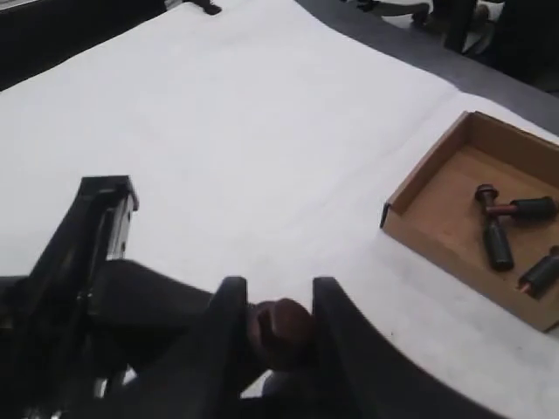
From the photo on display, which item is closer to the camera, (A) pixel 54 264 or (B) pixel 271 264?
(A) pixel 54 264

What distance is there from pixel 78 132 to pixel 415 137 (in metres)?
0.378

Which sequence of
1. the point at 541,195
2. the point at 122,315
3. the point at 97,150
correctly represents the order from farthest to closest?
1. the point at 97,150
2. the point at 541,195
3. the point at 122,315

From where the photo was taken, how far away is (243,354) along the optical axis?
10.7 cm

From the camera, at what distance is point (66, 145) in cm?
48.0

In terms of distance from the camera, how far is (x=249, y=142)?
18.64 inches

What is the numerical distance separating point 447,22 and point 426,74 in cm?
143.9

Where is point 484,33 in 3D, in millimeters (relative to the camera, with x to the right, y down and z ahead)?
(794, -607, 1667)

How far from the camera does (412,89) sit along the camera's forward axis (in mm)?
517

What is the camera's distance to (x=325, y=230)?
40.0 cm

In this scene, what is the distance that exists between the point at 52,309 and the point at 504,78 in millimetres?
551

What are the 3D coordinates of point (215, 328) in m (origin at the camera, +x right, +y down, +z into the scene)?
(-0.013, 0.028, 0.088)

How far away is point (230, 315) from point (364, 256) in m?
0.304

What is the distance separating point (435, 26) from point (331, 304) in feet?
6.336

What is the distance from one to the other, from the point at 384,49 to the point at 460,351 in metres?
0.392

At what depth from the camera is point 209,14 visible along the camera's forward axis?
63.0cm

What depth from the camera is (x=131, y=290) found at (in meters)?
0.132

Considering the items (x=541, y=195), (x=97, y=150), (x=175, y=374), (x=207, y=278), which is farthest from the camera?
(x=97, y=150)

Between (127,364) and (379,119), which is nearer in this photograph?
(127,364)

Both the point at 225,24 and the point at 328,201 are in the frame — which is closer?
the point at 328,201

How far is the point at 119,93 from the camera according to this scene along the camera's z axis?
0.530 metres

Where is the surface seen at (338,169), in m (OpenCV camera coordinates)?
(0.062, -0.022, 0.445)

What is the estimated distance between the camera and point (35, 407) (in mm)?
119
